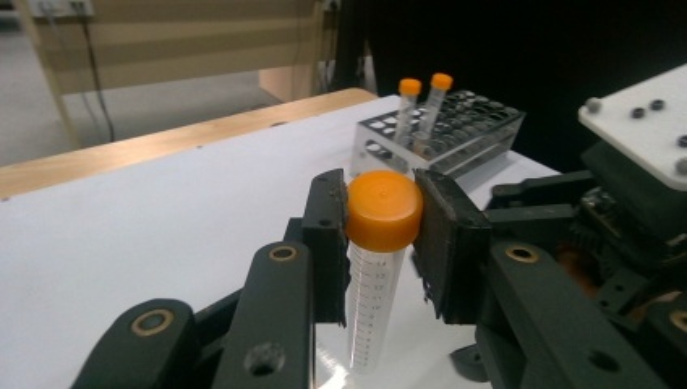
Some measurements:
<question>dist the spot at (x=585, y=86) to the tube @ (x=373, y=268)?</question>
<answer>Approximately 3.5 feet</answer>
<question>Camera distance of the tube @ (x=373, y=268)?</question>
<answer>Approximately 0.3 feet</answer>
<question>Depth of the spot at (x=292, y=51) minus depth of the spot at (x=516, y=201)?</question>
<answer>Approximately 5.0 feet</answer>
